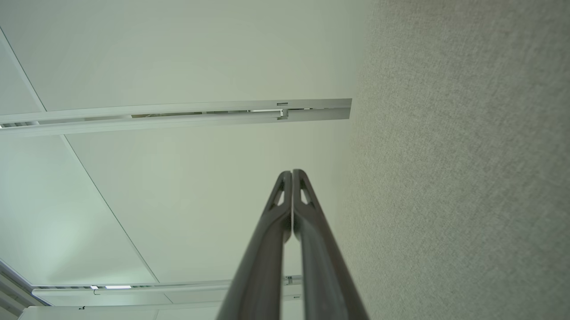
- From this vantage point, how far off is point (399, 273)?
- 24 cm.
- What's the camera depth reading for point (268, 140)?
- 79 cm.
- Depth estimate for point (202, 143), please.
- 79 cm.
